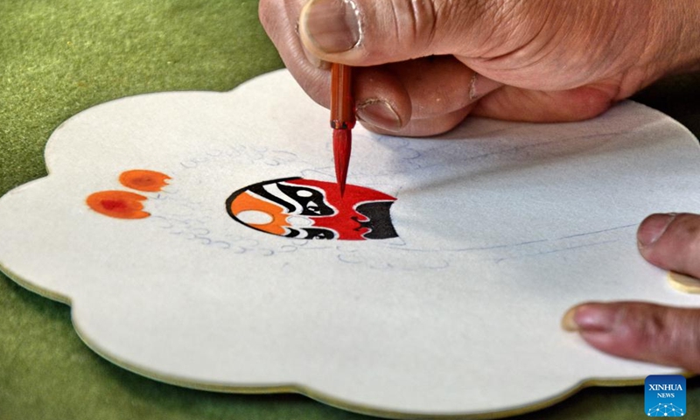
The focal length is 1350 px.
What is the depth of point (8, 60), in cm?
47.0
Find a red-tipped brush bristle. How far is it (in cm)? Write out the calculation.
Location: (341, 155)
Opposite edges: (340, 196), (342, 129)
Apparent span = √((342 - 340)² + (196 - 129)²) = 67 px
Physical span ≈ 1.9 cm
Distance = focal length × physical span / apparent span = 1350 × 1.9 / 67 = 38.3 cm
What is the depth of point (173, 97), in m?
0.447
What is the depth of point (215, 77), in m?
0.471
